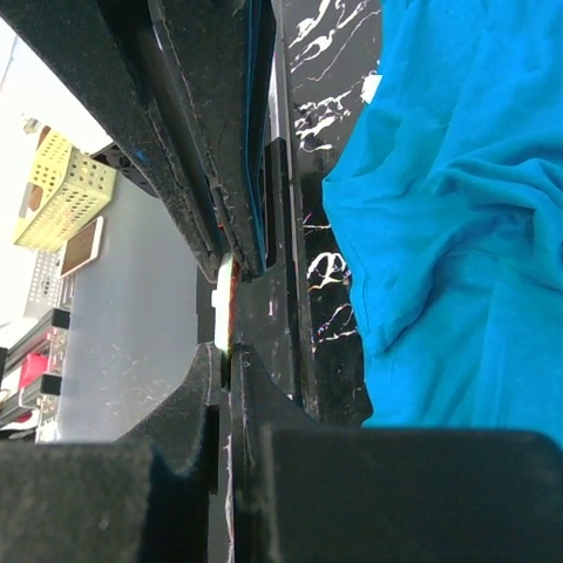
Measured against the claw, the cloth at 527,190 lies right.
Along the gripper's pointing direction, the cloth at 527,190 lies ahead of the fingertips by 6 cm.
